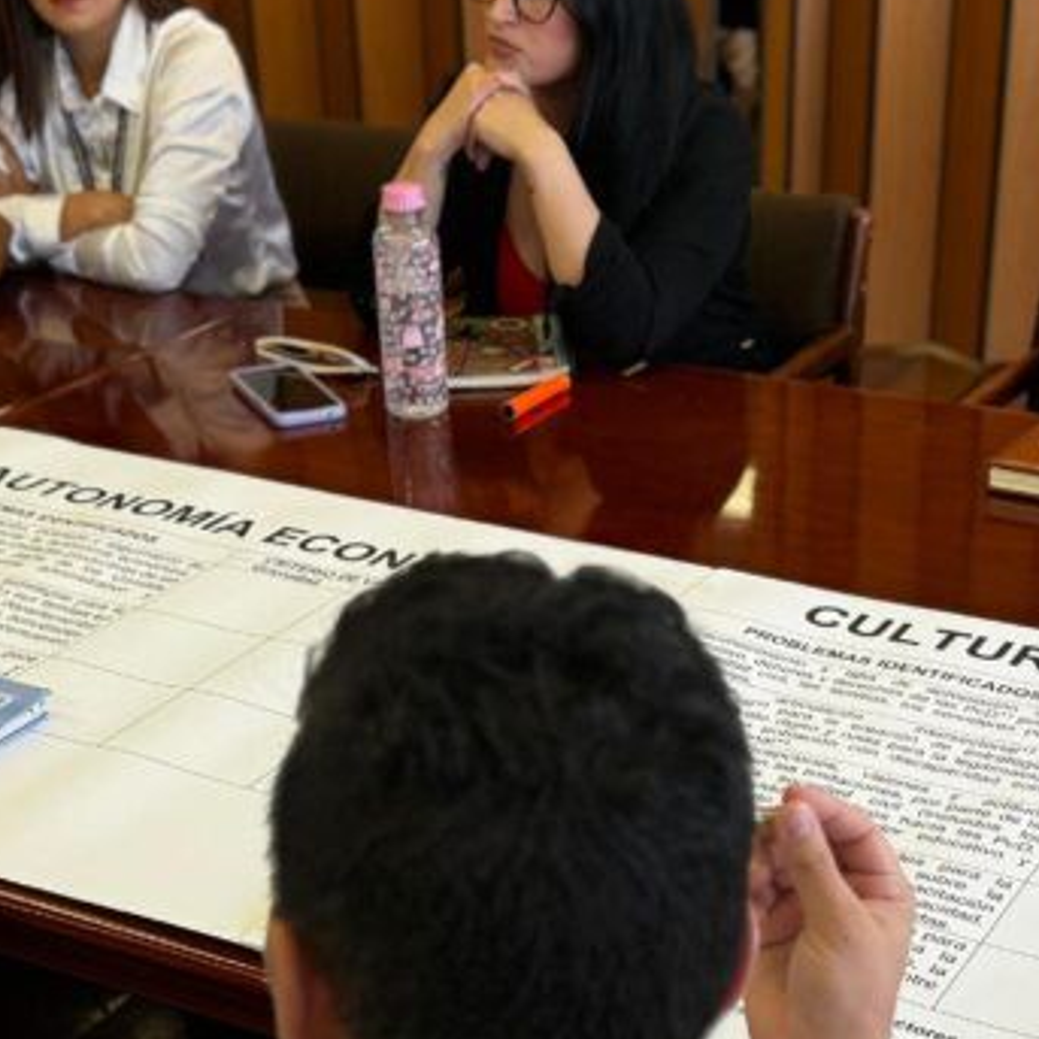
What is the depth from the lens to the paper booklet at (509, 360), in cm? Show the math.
Edge pixels: (447, 359), (569, 356)
True size across the view: about 12.6 cm
Size in pixels = sqrt((569 - 447)^2 + (359 - 356)^2) = 122 px
Focal length: about 2020 px
Depth = focal length * true size / size in pixels = 2020 * 12.6 / 122 = 208.6 cm
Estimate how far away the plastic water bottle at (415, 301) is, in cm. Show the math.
Edge pixels: (401, 179), (418, 422)
True size across the view: about 23.2 cm
Size in pixels = sqrt((418 - 401)^2 + (422 - 179)^2) = 244 px
Depth = focal length * true size / size in pixels = 2020 * 23.2 / 244 = 192.1 cm
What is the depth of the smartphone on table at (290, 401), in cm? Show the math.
Edge pixels: (239, 400), (345, 400)
True size across the view: about 10.4 cm
Size in pixels = 345 - 239 = 106 px
Depth = focal length * true size / size in pixels = 2020 * 10.4 / 106 = 198.2 cm
